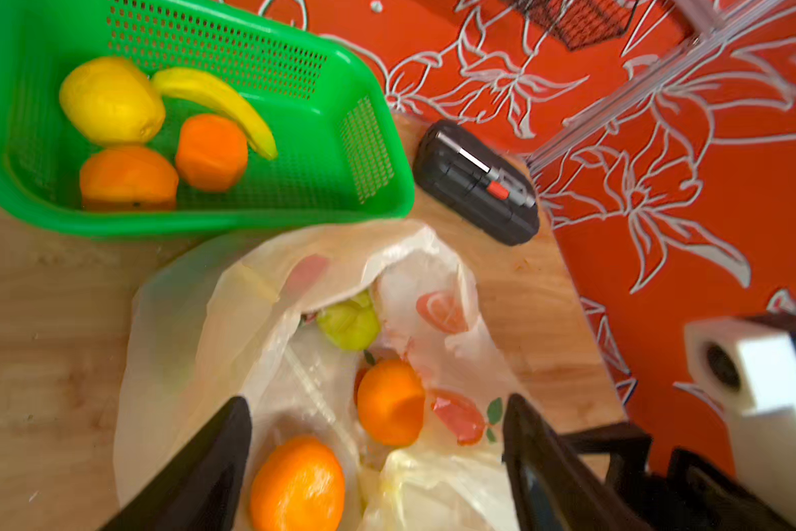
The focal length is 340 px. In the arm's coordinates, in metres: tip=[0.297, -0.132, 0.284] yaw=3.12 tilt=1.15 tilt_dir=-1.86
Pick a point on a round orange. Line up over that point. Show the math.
Round orange: pixel (128, 178)
Where the gripper would land: (205, 458)
Offset right in the picture: about -0.117 m
Offset up in the picture: about 0.176 m
Picture right, in the arm's axes = (cos(yaw), sin(yaw)) = (cos(3.12), sin(3.12)) = (-1.000, 0.022)
Picture up, in the arm's axes = (-sin(yaw), cos(yaw)) = (-0.022, -1.000)
Move = offset right * picture right + offset up * picture up = -0.117 * (-1.000, 0.022) + 0.176 * (-0.022, -1.000) = (0.113, -0.179) m
Target = tip + move = (0.297, -0.132) + (0.113, -0.179) = (0.410, -0.311) m
Length of the move = sqrt(0.113^2 + (-0.179)^2) = 0.212 m
Lined up to begin with (within 0.02 m)? 0.212 >= 0.02, so no
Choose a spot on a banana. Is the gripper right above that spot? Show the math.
Banana: pixel (186, 83)
Where the gripper would land: (205, 458)
Offset right in the picture: about -0.114 m
Offset up in the picture: about 0.334 m
Picture right, in the arm's axes = (cos(yaw), sin(yaw)) = (cos(3.12), sin(3.12)) = (-1.000, 0.022)
Picture up, in the arm's axes = (-sin(yaw), cos(yaw)) = (-0.022, -1.000)
Move = offset right * picture right + offset up * picture up = -0.114 * (-1.000, 0.022) + 0.334 * (-0.022, -1.000) = (0.107, -0.337) m
Target = tip + move = (0.297, -0.132) + (0.107, -0.337) = (0.404, -0.469) m
Length of the move = sqrt(0.107^2 + (-0.337)^2) = 0.354 m
Lined up (within 0.02 m)? 0.354 >= 0.02, so no
